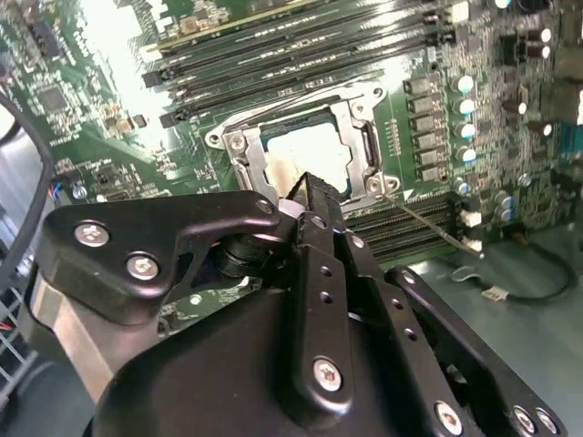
depth of the spot at pixel (318,58)
A rough figure will do.
0.19 metres from the camera.
Tell me how far into the scene the spot at pixel (301,356) sits, measured from the camera. A rough figure will do.
Estimated at 0.07 metres.
Is the spot at pixel (400,337) nearer to the camera than the spot at pixel (103,410), or the other way round?
The spot at pixel (103,410).
Which is further off, the spot at pixel (322,351) or the spot at pixel (556,68)?
The spot at pixel (556,68) is further.
For this image, determine the depth of the spot at pixel (400,106). A rough figure will do.
Somewhere near 0.20 metres.
distance the spot at pixel (318,58) and the spot at pixel (400,106)
A rough figure will do.
Around 0.05 metres, point to point.
